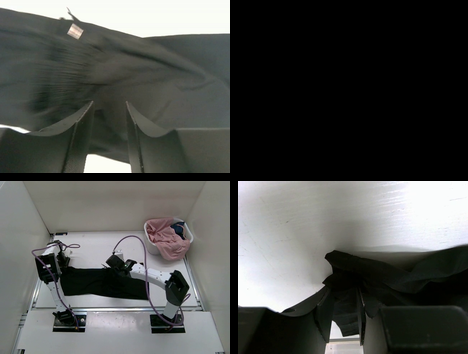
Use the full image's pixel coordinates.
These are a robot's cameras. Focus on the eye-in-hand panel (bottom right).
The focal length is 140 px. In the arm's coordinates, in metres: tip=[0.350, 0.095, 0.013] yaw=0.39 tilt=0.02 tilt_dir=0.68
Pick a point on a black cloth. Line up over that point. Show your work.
Black cloth: pixel (381, 271)
Where the gripper would land: (345, 284)
Offset right in the image ≈ 0.032 m
Offset up in the image ≈ 0.035 m
Image right, in the arm's axes = (cos(yaw), sin(yaw)) = (cos(0.39), sin(0.39)) = (0.925, 0.380)
Image up, in the arm's axes = (-sin(yaw), cos(yaw)) = (-0.380, 0.925)
Move = offset right * image right + offset up * image up = 0.032 * (0.925, 0.380) + 0.035 * (-0.380, 0.925) = (0.016, 0.045) m
Goal = tip + move = (0.350, 0.095) + (0.016, 0.045) = (0.366, 0.140) m
Length of the move = sqrt(0.016^2 + 0.045^2) = 0.048 m
Lined up already (within 0.02 m)? 0.048 >= 0.02, so no
